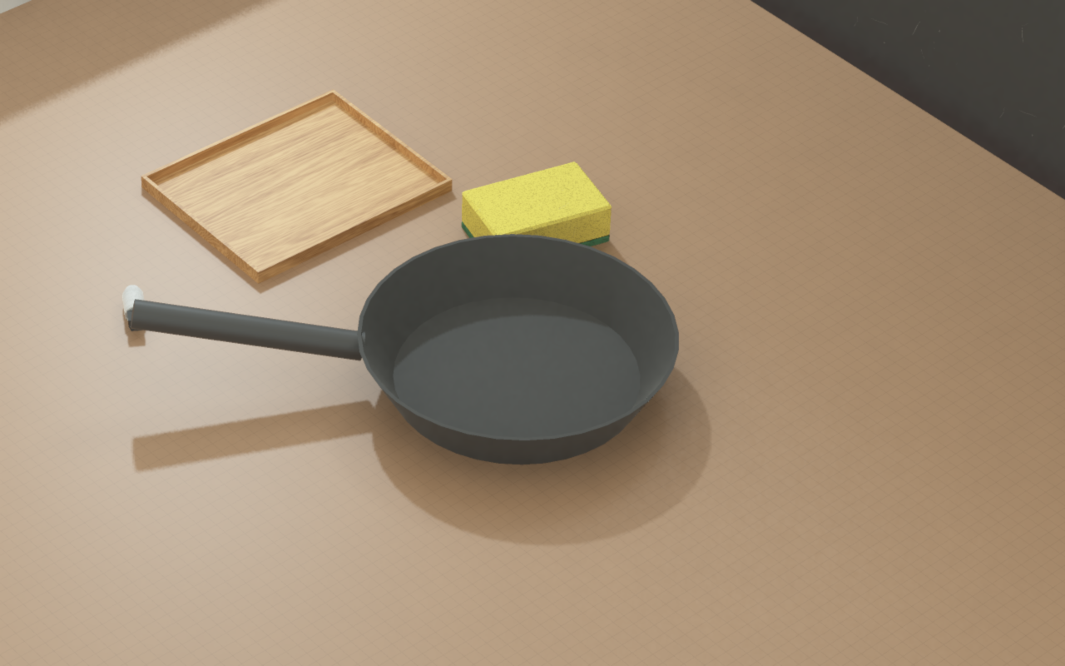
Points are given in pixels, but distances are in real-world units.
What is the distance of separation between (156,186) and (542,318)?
340mm

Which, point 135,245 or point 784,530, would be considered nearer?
point 784,530

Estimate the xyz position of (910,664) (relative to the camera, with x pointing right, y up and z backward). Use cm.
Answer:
(26.1, -22.8, -237.7)

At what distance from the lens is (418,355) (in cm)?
260.9

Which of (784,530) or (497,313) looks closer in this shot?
(784,530)

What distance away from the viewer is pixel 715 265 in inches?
106.69

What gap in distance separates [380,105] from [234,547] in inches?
21.39

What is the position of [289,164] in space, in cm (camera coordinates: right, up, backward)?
(-19.7, 13.6, -278.9)

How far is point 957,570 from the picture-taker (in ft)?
8.041

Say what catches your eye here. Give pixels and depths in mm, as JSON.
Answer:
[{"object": "tray", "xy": [295, 185], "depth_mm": 2768}, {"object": "sponge", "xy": [540, 207], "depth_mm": 2701}]

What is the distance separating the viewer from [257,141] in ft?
9.222

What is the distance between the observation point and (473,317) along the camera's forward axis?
264.5cm

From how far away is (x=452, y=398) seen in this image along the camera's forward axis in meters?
2.571

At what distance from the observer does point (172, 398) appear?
8.423 ft

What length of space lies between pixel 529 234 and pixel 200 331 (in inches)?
11.49

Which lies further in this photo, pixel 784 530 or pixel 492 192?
pixel 492 192

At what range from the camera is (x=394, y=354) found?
2604 millimetres

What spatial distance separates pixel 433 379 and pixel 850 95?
51.4 cm
